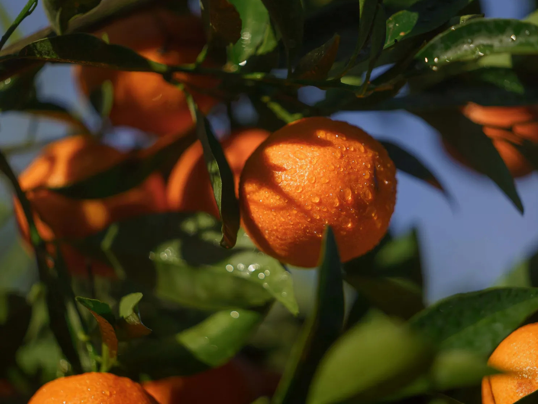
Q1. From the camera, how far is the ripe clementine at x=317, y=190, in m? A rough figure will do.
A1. about 0.31m

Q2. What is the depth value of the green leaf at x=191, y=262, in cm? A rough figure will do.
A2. about 36cm

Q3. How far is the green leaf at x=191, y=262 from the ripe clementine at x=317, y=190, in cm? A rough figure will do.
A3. about 8cm

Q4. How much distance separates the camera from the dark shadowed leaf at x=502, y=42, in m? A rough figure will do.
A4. about 0.31m

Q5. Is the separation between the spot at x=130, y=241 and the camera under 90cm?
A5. yes

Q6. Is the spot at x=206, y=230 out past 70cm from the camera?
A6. no

